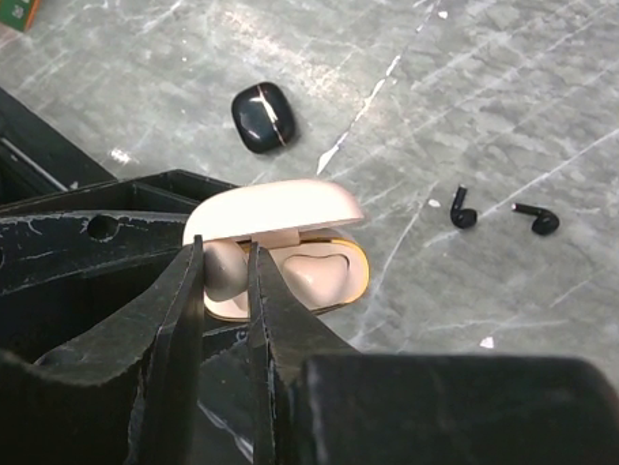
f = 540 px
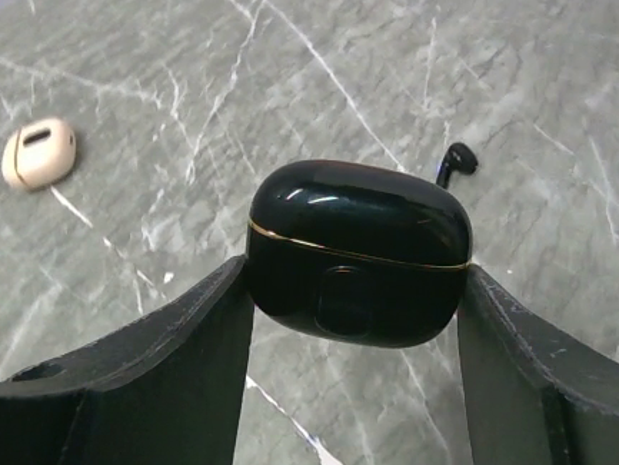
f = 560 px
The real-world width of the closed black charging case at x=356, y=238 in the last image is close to 5.2 cm.
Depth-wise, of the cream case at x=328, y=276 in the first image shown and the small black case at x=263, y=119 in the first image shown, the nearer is the cream case.
